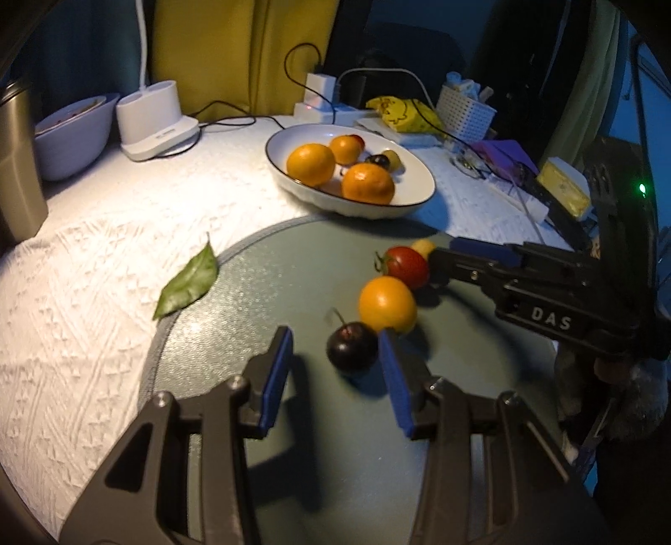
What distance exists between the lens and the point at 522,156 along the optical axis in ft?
1.380

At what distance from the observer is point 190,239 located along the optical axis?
0.547 ft

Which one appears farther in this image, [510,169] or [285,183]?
[510,169]

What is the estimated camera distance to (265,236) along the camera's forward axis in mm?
182

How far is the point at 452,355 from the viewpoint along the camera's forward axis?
0.149 metres

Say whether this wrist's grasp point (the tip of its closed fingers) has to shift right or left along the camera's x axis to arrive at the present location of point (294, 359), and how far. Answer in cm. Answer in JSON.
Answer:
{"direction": "left", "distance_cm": 2.1}

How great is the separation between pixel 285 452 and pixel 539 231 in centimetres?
43.7

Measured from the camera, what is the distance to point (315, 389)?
0.400 ft

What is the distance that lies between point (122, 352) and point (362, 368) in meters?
0.135

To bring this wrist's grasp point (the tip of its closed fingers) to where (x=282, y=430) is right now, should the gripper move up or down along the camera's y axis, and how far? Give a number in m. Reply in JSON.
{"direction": "down", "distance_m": 0.042}

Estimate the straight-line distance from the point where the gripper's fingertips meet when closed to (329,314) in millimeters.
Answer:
24

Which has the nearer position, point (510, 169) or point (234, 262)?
point (234, 262)

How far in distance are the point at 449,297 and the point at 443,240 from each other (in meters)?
0.067

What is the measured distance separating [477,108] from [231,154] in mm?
459

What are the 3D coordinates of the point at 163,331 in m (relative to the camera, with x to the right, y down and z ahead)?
(-0.096, 0.035, 0.119)

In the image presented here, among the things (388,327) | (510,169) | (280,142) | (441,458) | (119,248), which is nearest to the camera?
(441,458)

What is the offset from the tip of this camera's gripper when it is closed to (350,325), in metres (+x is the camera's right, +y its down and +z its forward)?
(0.008, -0.008, -0.007)

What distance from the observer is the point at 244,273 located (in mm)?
158

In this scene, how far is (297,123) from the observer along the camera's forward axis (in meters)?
0.360

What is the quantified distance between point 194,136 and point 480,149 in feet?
1.579

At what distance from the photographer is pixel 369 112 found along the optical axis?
1.266 feet

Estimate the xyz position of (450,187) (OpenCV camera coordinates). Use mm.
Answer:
(159, -114, 312)

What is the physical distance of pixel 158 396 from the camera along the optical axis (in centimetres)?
6.4

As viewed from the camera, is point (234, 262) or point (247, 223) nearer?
point (234, 262)

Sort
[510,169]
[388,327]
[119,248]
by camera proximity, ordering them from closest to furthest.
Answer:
[388,327] → [119,248] → [510,169]

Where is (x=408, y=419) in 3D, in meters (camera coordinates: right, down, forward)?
(0.022, 0.044, 0.065)

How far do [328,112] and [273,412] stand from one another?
39.7cm
